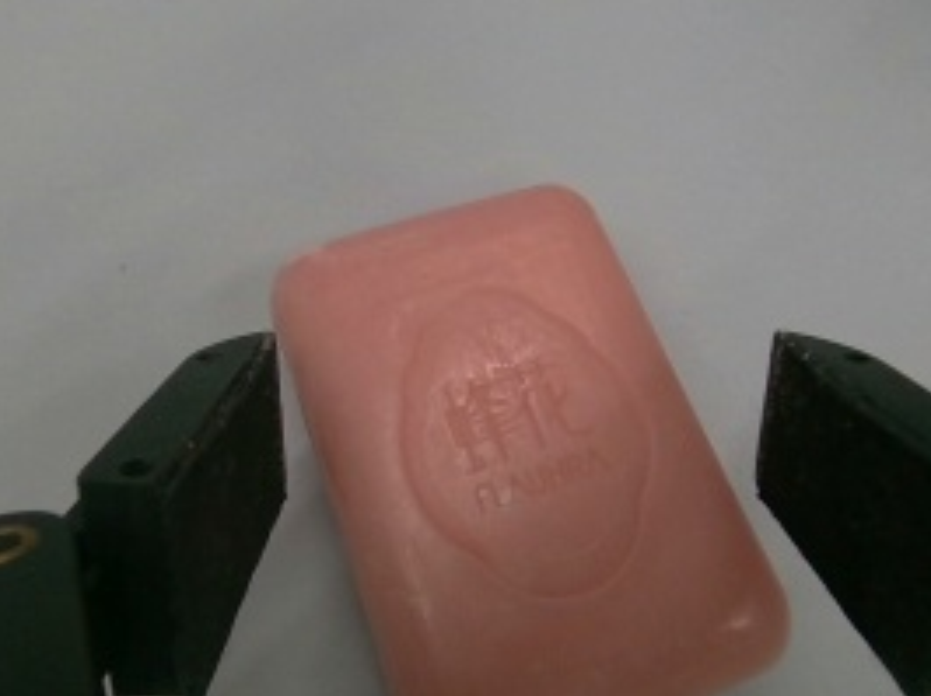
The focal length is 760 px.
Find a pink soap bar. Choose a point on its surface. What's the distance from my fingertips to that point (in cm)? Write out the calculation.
Where the fingertips would meet: pixel (506, 390), depth ≈ 11.4 cm
Pink soap bar: pixel (572, 596), depth ≈ 9.4 cm
Ahead = object depth - fingertip depth = 9.4 - 11.4 = -2.0 cm
Right of the fingertips ≈ 0.7 cm
Down from the fingertips ≈ 2.5 cm
Distance = sqrt(ahead^2 + right^2 + down^2) = sqrt((-2.0)^2 + 0.7^2 + 2.5^2) = 3.3 cm
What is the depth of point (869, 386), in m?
0.084
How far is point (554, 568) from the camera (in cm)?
9.6
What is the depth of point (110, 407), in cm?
12.8
